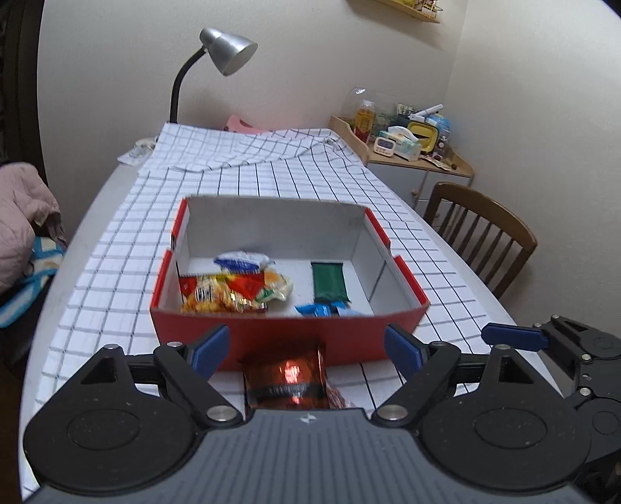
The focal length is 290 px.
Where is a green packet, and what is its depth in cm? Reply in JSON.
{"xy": [328, 280], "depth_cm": 43.3}
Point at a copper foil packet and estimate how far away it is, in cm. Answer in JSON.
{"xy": [281, 378], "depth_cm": 24.4}
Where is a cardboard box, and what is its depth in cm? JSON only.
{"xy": [294, 232], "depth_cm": 44.1}
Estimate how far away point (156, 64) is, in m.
0.76
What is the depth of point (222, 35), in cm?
61.6
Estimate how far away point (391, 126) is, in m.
1.05
